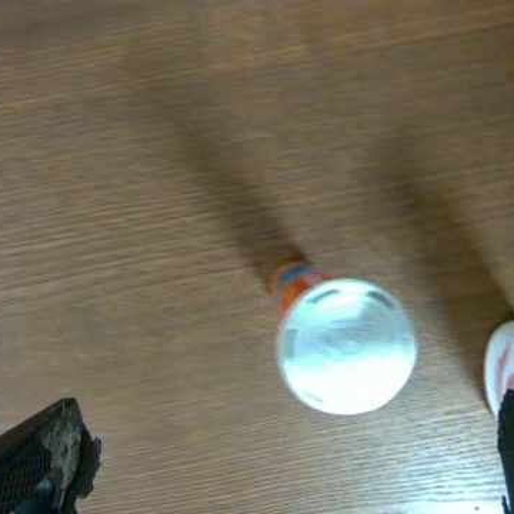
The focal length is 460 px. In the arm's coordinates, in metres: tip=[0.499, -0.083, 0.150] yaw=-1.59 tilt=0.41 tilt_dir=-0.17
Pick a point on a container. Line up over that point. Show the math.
Container: at (344, 334)
Spot straight below the gripper: (255, 313)
Error right in the picture ≈ 0.019 m
Error up in the picture ≈ 0.014 m, after correcting for the viewing angle (in raw pixels, the point is below the landing spot)
Picture right, in the arm's axes = (cos(yaw), sin(yaw)) = (cos(-1.59), sin(-1.59)) = (-0.019, -1.000)
Picture up, in the arm's axes = (-sin(yaw), cos(yaw)) = (1.000, -0.019)
Move = error right × picture right + error up × picture up = 0.019 × (-0.019, -1.000) + 0.014 × (1.000, -0.019) = (0.014, -0.019) m
Goal = tip + move = (0.499, -0.083) + (0.014, -0.019) = (0.513, -0.102) m
Distance to move = √(0.014² + (-0.019)²) = 0.024 m
Lined up already (within 0.02 m)? 0.024 ≥ 0.02, so no
